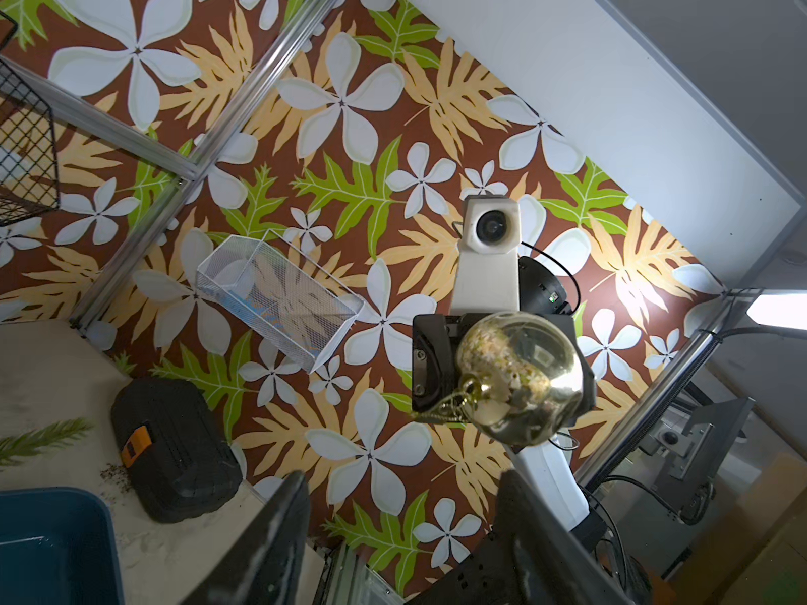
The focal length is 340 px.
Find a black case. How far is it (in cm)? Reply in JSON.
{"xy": [186, 473], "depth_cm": 53.4}
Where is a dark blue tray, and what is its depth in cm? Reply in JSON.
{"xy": [24, 547], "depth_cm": 38.9}
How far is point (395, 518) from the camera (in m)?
0.747
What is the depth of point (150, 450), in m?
0.532
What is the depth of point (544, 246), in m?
0.709
